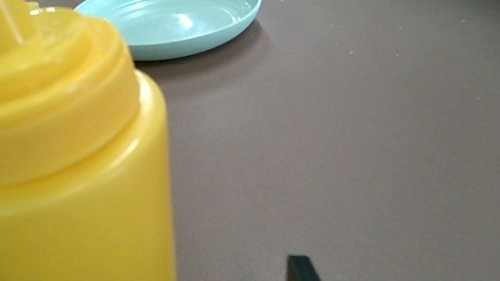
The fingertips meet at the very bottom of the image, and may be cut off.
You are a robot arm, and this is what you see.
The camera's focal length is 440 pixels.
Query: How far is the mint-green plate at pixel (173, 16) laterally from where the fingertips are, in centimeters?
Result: 1.9 cm to the left
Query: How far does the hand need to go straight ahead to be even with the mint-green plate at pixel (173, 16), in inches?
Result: 13.2 in
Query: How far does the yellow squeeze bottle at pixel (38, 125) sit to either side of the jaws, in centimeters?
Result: 1.2 cm to the left
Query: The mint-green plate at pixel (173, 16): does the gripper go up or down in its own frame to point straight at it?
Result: up
